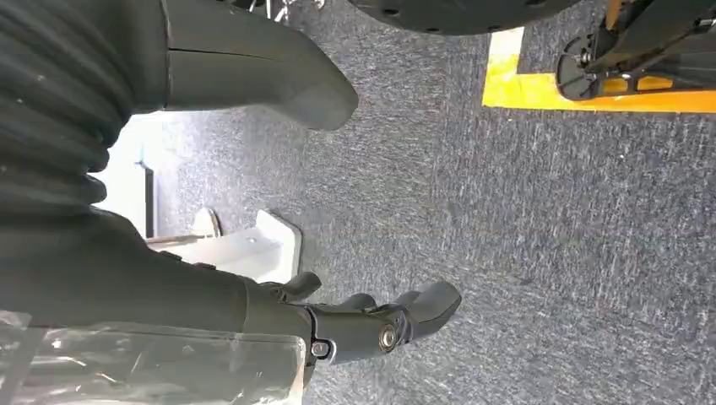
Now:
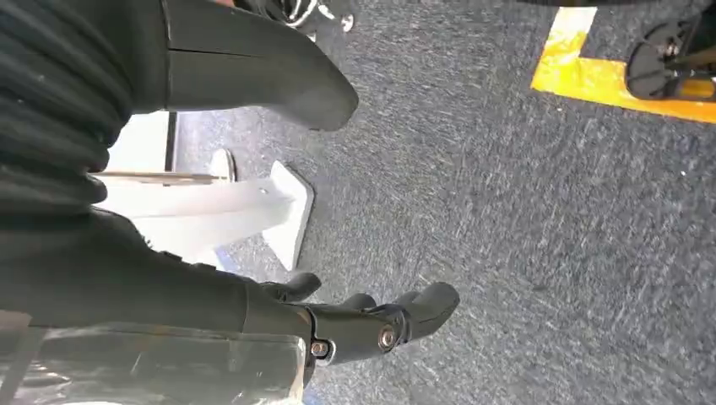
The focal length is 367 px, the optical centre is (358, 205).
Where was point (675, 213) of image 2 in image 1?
[623, 192]
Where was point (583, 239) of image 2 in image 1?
[553, 229]
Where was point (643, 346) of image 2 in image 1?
[626, 315]
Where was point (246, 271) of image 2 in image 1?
hidden
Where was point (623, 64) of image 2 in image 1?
[553, 74]
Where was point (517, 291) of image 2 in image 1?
[506, 289]
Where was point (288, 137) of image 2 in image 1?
[268, 186]
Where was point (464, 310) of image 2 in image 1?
[462, 317]
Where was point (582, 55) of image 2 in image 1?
[519, 72]
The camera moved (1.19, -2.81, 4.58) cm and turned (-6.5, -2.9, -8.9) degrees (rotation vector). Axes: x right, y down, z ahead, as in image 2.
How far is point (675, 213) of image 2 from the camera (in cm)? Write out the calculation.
Match in image 1: (623, 192)
Lens distortion: small
With the camera's turn undone = (623, 192) rotated by (6.5, 2.9, 8.9) degrees = (656, 193)
Disparity in y = 193 - 213 = -20 px
Pixels from centre = 193 - 205 = -12 px
Depth = (focal length · move down - pixels from centre · move ahead) / disparity = (367 · (-2.81) - (-12) · 4.58) / (-20) = (-1031.27 - (-54.96)) / (-20) = -976.31 / (-20) = 48.8 cm
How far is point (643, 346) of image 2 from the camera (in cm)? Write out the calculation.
Match in image 1: (626, 315)
Lens distortion: small
With the camera's turn undone = (626, 315) rotated by (6.5, 2.9, 8.9) degrees = (628, 316)
Disparity in y = 316 - 346 = -30 px
Pixels from centre = 316 - 205 = 111 px
Depth = (focal length · move down - pixels from centre · move ahead) / disparity = (367 · (-2.81) - 111 · 4.58) / (-30) = (-1031.27 - 508.38) / (-30) = -1539.65 / (-30) = 51.3 cm
